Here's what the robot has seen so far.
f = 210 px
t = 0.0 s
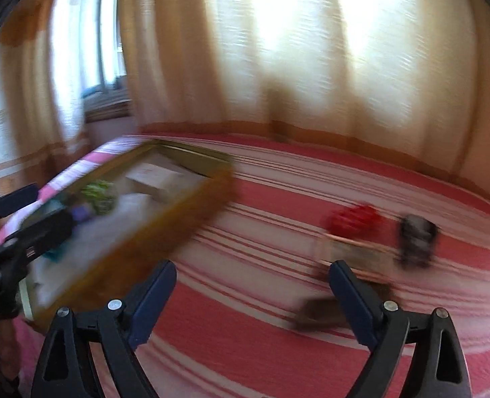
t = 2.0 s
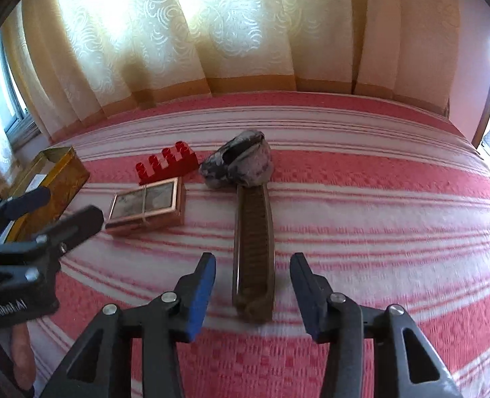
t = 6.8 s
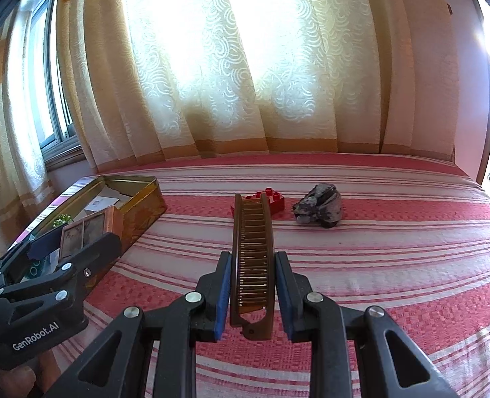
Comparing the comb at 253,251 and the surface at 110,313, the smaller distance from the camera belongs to the comb at 253,251.
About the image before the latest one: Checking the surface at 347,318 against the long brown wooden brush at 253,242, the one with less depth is the surface at 347,318.
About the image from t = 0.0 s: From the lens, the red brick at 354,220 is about 0.194 m away.
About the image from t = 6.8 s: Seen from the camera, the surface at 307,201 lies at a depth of 0.228 m.
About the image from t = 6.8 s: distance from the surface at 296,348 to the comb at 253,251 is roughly 0.085 m
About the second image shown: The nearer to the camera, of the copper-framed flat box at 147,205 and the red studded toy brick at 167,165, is the copper-framed flat box.
